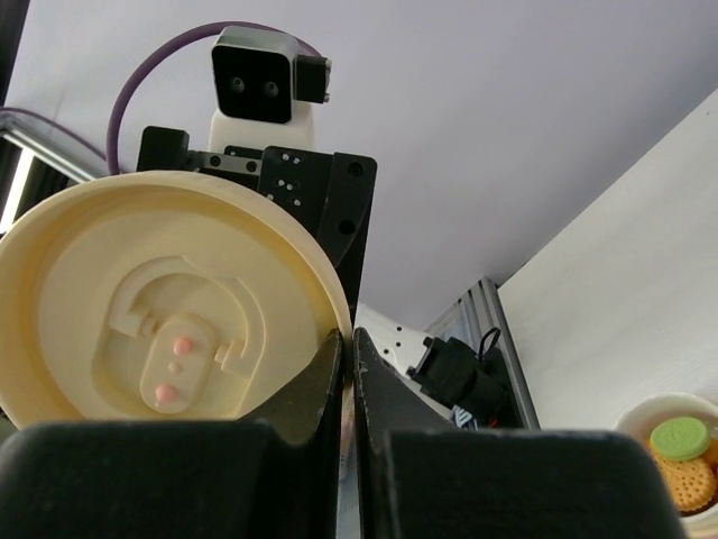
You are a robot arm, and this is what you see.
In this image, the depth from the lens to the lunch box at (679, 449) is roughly 35.9 cm.
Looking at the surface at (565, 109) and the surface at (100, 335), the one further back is the surface at (565, 109).
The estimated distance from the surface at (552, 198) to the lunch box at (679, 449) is 52.3 cm.
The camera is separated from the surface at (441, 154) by 77.1 cm.
